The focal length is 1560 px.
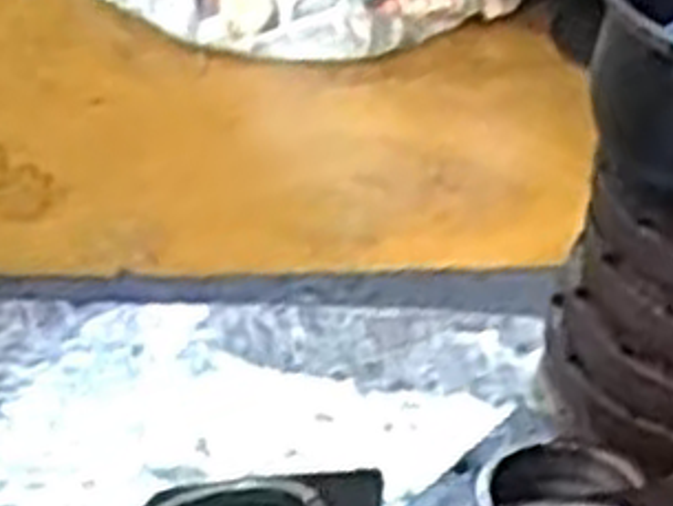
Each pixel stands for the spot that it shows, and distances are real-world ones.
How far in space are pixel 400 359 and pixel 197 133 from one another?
1.016 ft

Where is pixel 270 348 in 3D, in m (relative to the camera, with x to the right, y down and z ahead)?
(-0.042, 0.061, 1.011)

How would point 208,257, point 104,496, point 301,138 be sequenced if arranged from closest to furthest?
point 104,496
point 208,257
point 301,138

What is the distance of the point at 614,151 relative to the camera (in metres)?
0.920

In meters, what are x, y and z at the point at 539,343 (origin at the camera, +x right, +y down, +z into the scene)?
(0.134, 0.060, 1.032)

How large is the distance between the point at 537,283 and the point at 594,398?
0.380 feet

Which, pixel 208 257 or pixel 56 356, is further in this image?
pixel 208 257

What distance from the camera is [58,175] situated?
45.68 inches

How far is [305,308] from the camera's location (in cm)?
103.4

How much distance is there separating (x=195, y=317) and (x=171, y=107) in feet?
0.957

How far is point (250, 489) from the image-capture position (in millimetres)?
840

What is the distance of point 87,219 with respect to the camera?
1.136 metres

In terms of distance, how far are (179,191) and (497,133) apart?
30.9 cm

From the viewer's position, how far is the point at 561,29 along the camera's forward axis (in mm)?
1526

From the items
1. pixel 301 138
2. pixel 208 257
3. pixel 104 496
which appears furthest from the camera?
pixel 301 138

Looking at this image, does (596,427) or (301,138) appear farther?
(301,138)

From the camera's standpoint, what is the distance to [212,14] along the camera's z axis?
4.505ft

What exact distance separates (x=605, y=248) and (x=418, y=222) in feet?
0.971

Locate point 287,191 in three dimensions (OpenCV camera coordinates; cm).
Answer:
(-3.7, -4.7, 119.3)

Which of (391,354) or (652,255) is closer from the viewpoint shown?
(652,255)

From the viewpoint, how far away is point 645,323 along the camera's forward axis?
90.9 cm

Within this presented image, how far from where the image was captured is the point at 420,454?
0.942m

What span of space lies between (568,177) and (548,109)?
10.0cm
